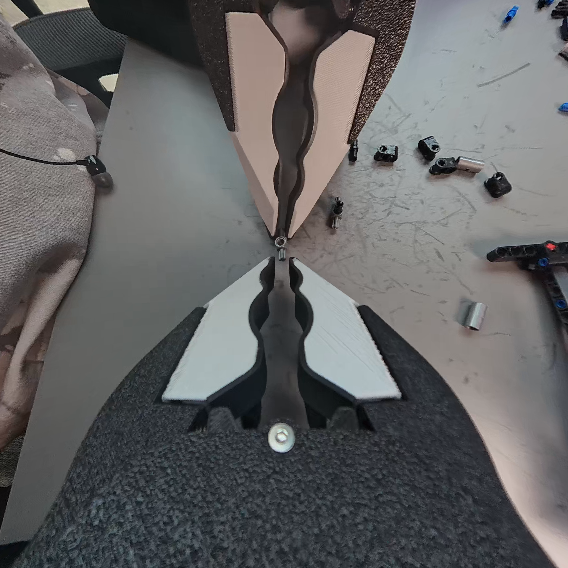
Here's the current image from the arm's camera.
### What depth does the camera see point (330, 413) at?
7.2 centimeters.

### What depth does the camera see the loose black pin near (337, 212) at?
16.2 centimeters.

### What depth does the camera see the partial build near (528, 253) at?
14.5 centimeters.

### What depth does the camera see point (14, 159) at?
15.1 centimeters.

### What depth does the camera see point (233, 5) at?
9.4 centimeters.

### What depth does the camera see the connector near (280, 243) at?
16.3 centimeters.

